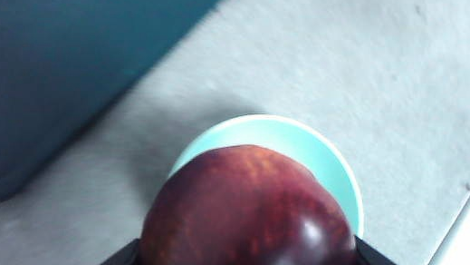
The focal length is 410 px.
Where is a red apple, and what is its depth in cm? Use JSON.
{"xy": [246, 244], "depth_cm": 9.7}
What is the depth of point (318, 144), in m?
0.261
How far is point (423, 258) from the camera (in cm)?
31.4
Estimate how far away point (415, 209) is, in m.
0.323
